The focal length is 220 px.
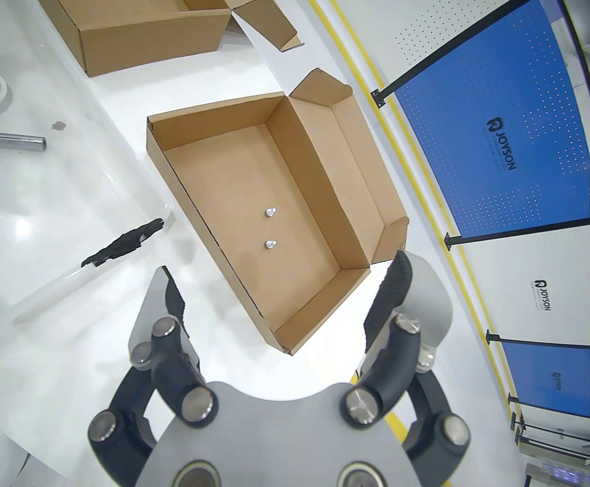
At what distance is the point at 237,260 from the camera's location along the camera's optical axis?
330mm

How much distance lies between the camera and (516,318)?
6.910 ft

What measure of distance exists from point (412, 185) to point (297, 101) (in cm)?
187.6

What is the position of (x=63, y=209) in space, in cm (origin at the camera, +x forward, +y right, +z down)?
(23.6, -25.3, -3.7)

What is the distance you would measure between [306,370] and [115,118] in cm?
47.0

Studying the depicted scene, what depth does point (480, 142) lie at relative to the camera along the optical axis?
1466 millimetres

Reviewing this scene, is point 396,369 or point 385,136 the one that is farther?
point 385,136

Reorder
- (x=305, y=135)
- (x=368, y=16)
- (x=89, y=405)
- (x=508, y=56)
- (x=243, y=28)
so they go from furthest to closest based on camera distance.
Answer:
1. (x=368, y=16)
2. (x=508, y=56)
3. (x=243, y=28)
4. (x=305, y=135)
5. (x=89, y=405)

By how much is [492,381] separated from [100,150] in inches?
150.71

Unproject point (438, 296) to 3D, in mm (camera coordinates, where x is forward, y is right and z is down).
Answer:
(81, 57, 21)

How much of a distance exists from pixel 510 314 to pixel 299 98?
3.062 meters

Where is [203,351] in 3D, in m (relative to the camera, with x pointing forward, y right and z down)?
(0.291, -0.112, 0.146)

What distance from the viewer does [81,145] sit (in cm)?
25.1

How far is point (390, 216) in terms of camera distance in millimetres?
555

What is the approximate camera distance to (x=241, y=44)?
392 mm

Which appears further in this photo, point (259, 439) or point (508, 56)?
point (508, 56)

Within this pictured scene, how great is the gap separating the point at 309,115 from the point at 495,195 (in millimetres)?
2005

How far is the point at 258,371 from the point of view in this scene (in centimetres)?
32.8

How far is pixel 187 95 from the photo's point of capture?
1.073 feet

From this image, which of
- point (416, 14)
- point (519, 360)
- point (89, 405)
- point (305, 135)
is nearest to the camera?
point (89, 405)

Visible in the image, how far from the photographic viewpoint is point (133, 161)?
245 mm

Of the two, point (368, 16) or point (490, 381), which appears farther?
point (490, 381)

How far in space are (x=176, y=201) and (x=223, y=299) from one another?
0.497ft
